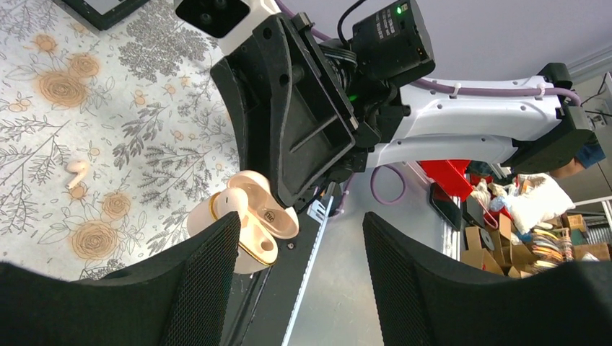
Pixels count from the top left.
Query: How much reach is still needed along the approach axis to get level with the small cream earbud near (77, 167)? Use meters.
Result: About 0.133 m, forward only.
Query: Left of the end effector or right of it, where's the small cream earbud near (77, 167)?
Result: Confirmed: left.
